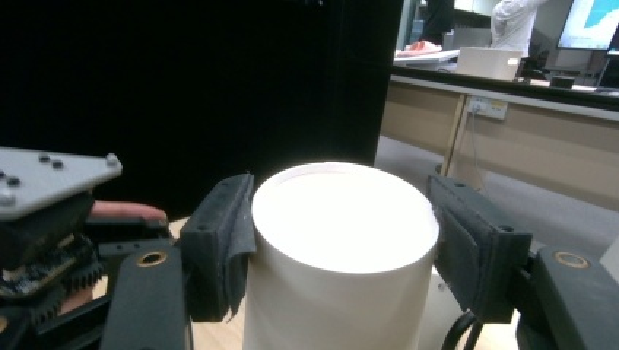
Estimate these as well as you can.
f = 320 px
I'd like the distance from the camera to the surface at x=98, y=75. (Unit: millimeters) 779 millimeters
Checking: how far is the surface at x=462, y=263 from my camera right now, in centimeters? 7.8 centimeters
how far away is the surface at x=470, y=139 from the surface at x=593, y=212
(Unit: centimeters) 100.6 centimeters
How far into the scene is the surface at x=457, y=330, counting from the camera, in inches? 6.7 inches
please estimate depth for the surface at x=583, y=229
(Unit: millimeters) 1621 millimeters
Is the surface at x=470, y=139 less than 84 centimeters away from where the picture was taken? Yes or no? no
